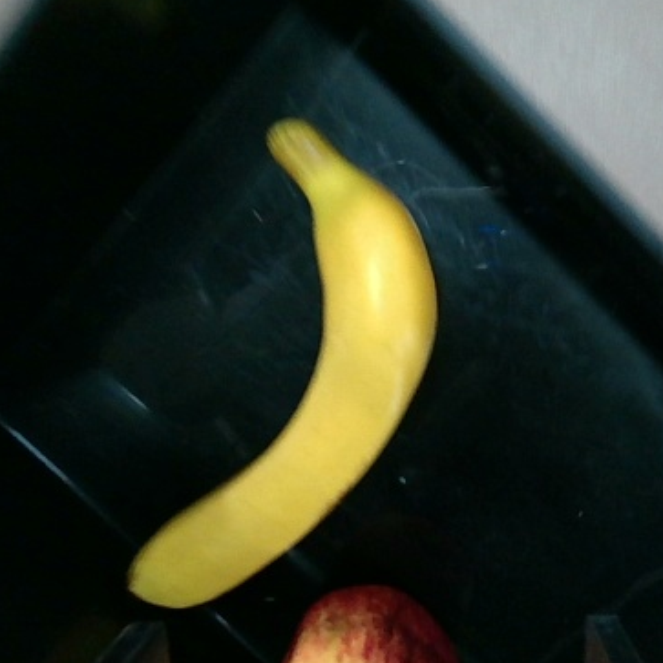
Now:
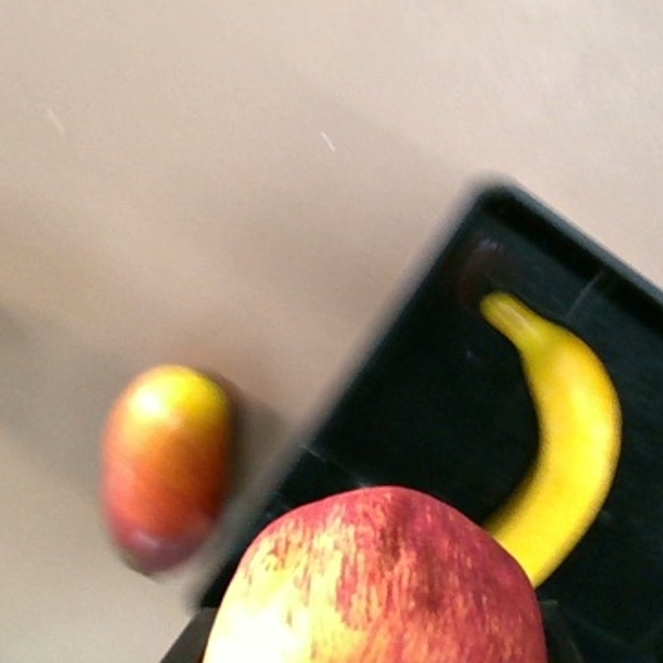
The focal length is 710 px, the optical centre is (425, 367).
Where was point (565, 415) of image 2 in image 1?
[356, 301]
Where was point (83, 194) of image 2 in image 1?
out of view
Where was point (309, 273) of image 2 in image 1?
hidden
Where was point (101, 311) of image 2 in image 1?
out of view
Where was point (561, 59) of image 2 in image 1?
out of view
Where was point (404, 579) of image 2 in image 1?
moved
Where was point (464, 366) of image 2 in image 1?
[247, 231]
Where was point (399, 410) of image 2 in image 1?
[152, 283]
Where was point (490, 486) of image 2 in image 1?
[266, 412]
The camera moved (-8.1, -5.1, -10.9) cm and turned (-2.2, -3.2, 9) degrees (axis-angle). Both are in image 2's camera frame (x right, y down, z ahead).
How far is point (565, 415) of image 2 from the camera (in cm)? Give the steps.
In image 1: (356, 301)
Lens distortion: small
Corrected for the turn = (356, 301) rotated by (2.2, 3.2, -9) degrees = (384, 282)
Disparity in x = 384 − 565 = -181 px
Pixels from centre = 384 − 425 = -41 px
Depth = (focal length × move right − pixels from centre × move ahead) ÷ disparity = (710 × (-8.1) − (-41) × (-10.9)) ÷ (-181) = (-5751 − 446.9) ÷ (-181) = -6197.9 ÷ (-181) = 34.2 cm
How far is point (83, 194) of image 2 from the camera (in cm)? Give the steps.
In image 1: out of view, so can't triangulate
Depth ≈ 37.6 cm
